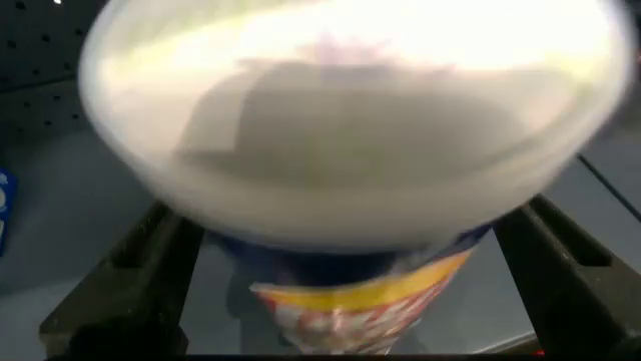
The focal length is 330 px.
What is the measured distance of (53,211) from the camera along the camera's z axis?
0.853 feet

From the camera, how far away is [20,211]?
0.260 meters

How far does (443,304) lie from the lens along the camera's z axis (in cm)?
22.3

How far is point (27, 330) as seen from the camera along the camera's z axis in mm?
211

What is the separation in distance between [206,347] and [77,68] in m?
0.266

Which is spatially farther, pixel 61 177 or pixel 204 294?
pixel 61 177

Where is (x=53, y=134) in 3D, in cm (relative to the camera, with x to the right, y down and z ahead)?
(-25.2, -4.7, 30.6)

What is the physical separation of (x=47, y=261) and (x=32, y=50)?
17.6cm

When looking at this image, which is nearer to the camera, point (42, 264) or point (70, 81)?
point (42, 264)

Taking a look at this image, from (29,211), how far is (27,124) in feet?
0.339

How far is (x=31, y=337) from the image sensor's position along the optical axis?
0.209m

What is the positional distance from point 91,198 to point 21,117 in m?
0.124

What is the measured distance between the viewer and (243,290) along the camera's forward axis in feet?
0.741

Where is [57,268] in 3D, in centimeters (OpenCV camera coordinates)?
(-19.0, 6.0, 23.4)

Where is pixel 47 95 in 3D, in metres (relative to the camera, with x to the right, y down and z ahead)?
(-0.251, -0.082, 0.298)

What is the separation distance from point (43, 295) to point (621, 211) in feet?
1.462

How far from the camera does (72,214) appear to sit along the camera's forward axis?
25.8 cm

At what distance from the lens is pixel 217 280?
22.9 cm

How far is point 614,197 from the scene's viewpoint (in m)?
0.279

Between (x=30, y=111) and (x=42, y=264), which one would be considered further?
(x=30, y=111)

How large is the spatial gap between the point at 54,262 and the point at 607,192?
44.6 cm
